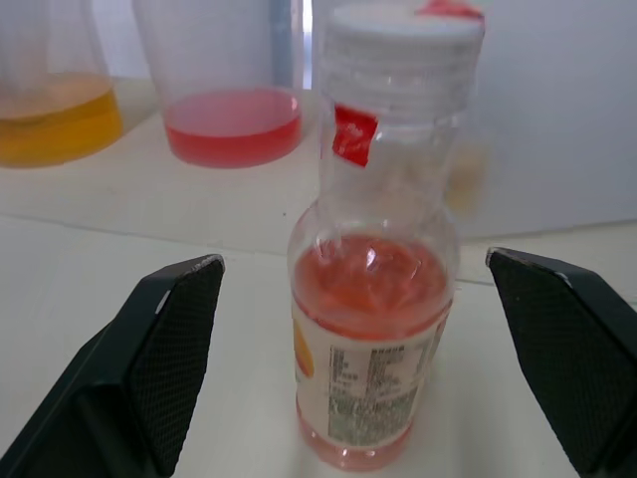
i need the depth for pixel (336, 445) -> 0.177 meters.
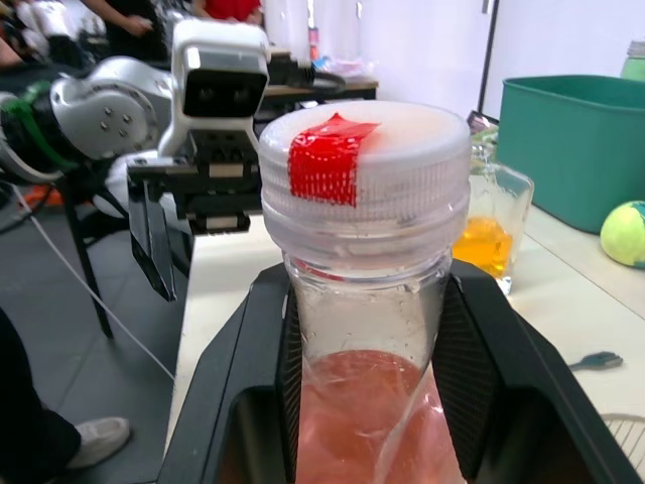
i need the depth for pixel (75, 159) -> 0.299 meters.
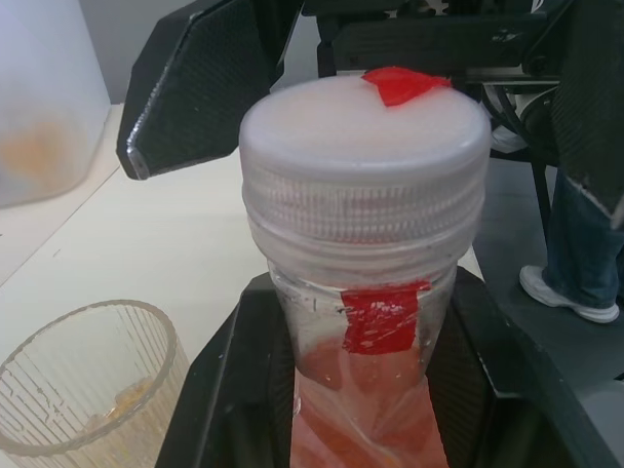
i need the depth for pixel (435, 383) -> 0.074 meters.
